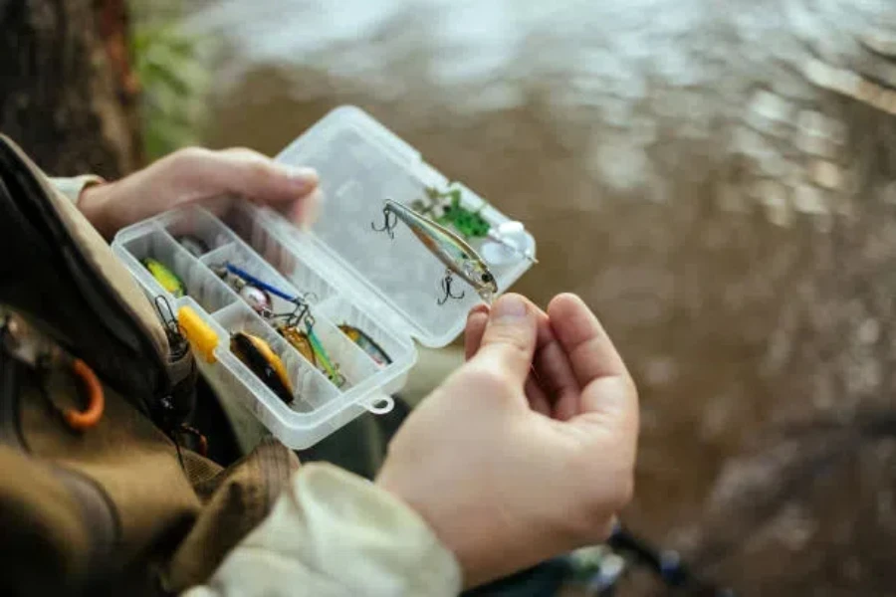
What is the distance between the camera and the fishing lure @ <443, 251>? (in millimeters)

798 mm

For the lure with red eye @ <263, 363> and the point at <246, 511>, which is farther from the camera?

the lure with red eye @ <263, 363>

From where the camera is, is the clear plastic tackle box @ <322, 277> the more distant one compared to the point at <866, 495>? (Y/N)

N

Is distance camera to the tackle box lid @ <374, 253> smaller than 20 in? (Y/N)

N

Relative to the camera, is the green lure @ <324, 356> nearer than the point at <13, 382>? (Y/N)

N

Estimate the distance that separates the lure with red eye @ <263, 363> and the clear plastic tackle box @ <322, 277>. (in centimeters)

8.2 cm

